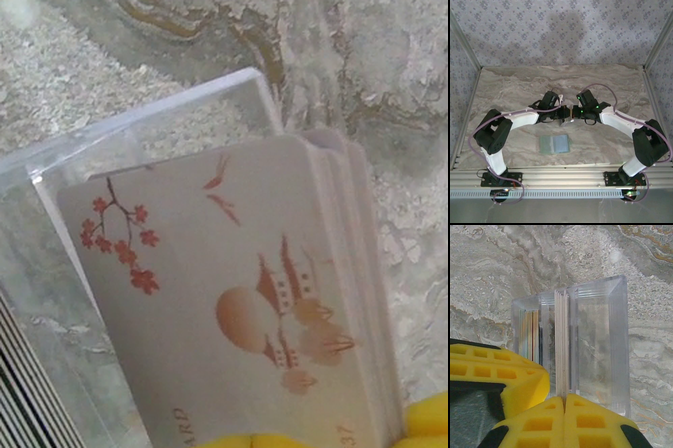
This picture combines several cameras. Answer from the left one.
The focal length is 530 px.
I want to know how far point (13, 172) is from the camera.
[A] 14.5 centimeters
[B] 7.5 centimeters
Answer:
A
Depth of point (387, 138) from the viewer?
[A] 12.1 centimeters
[B] 25.7 centimeters
Answer:
B
Quick one: point (184, 366) or point (326, 281), which is farther out from the camera?
[A] point (184, 366)
[B] point (326, 281)
Answer:
A
Does point (143, 343) fall at a range of less than 30 centimeters from the camera?
[A] Yes
[B] No
Answer:
A
